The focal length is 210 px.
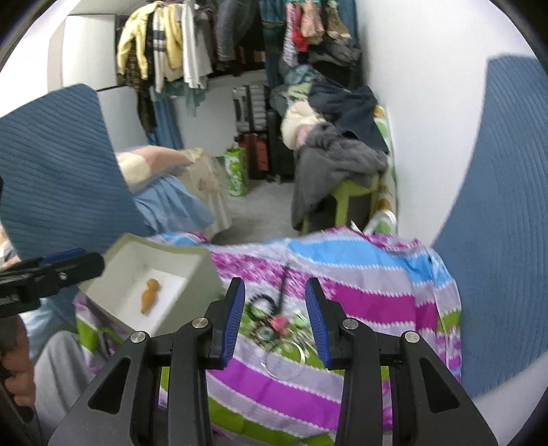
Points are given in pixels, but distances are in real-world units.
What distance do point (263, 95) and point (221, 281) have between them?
1506mm

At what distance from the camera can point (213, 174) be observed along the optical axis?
92.2cm

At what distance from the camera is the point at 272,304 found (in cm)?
35.7

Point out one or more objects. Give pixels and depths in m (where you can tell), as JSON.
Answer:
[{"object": "hanging clothes rail", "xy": [204, 41]}, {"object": "box", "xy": [201, 278], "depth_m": 0.315}]

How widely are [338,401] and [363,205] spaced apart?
748mm

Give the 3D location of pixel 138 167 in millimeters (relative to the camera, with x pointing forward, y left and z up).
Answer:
(505, 390, 178)

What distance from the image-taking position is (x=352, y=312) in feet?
1.09

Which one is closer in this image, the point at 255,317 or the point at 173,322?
the point at 173,322

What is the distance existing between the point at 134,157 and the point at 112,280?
0.37m

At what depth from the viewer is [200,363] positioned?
0.182ft

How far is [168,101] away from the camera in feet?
6.32

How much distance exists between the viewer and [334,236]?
46.4 cm

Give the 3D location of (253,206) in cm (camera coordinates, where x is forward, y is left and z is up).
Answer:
(150.6, 13.7, 16.3)

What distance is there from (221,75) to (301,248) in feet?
7.04

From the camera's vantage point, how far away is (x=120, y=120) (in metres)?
1.64

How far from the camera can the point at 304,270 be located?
0.41 metres

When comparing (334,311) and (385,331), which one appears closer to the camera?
(334,311)
